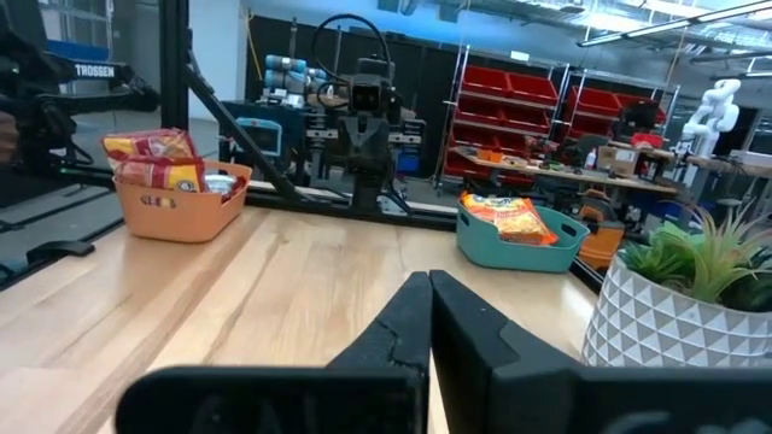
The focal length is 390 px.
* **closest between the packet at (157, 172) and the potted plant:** the potted plant
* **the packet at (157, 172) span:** 10.4 centimeters
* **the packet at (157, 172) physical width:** 3.9 centimeters
